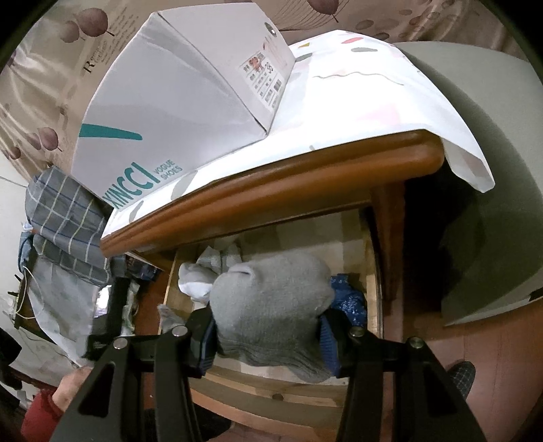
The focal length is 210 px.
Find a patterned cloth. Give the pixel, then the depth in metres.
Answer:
(356, 91), 0.104 metres

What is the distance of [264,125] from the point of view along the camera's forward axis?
12.3cm

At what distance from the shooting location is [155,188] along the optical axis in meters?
0.200

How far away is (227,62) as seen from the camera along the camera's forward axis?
95 millimetres

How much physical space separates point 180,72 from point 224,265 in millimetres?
317

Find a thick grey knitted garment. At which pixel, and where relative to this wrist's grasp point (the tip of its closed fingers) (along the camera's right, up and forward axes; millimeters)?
(271, 306), offset (1, 4, -38)

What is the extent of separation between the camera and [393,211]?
162 mm

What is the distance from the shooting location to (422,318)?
365mm

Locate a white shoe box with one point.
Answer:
[176, 99]

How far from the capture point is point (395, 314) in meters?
0.412

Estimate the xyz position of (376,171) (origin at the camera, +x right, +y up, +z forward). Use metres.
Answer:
(0.054, 0.031, 0.091)

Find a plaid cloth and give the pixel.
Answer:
[68, 217]

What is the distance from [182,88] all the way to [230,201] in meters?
0.081

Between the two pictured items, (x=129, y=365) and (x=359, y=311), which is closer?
(x=129, y=365)

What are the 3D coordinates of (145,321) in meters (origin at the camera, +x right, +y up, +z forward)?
(-0.657, -0.473, 0.912)

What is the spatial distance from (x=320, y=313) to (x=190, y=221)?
0.390 feet

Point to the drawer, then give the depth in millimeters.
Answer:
(271, 388), 199 millimeters

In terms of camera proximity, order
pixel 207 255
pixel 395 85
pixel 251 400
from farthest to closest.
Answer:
pixel 207 255
pixel 251 400
pixel 395 85

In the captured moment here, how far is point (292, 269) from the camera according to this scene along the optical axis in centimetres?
10.3

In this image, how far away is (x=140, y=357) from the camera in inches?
2.44

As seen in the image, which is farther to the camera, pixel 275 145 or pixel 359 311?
pixel 359 311

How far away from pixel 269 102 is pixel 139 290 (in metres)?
1.315
